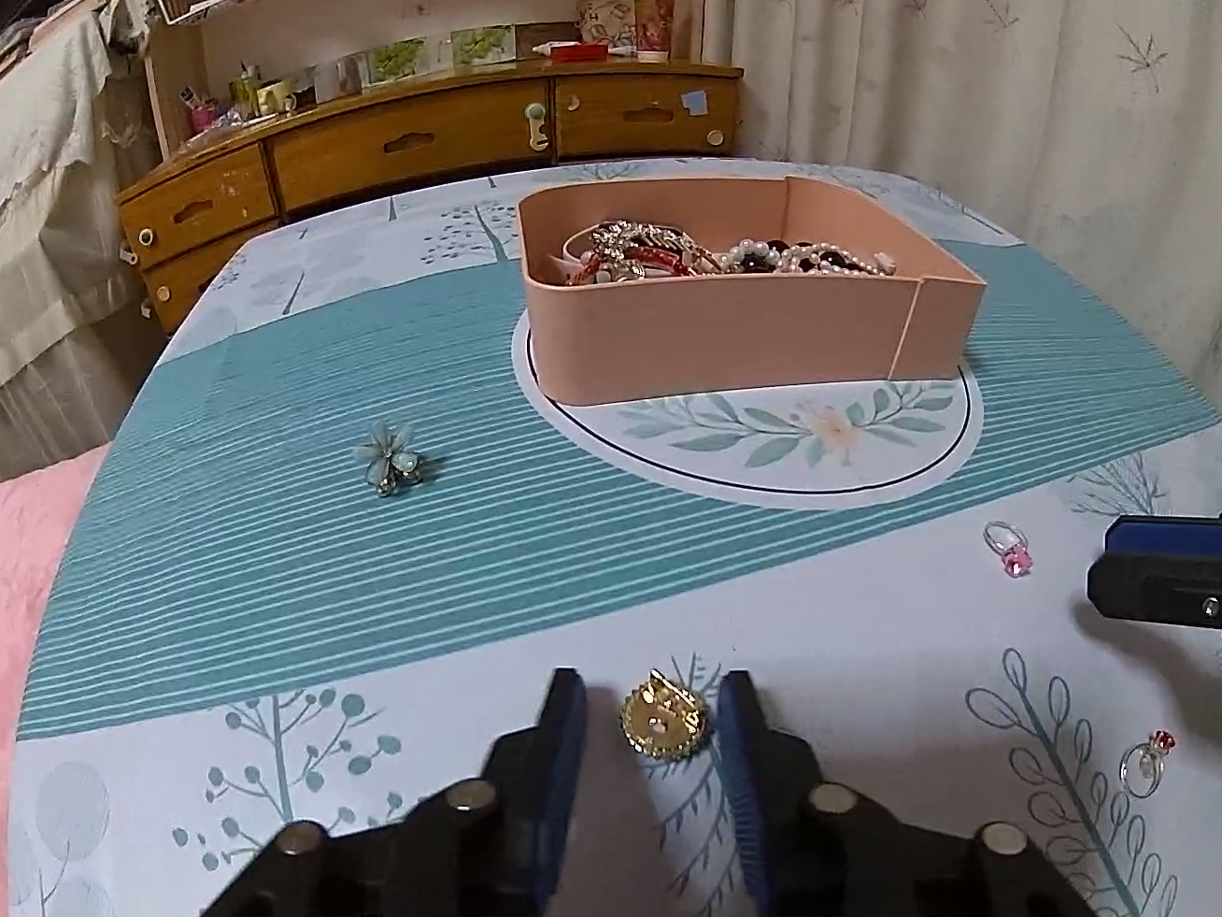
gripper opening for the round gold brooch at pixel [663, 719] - 20mm
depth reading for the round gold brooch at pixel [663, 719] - 123mm
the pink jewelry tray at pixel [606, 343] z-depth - 178mm
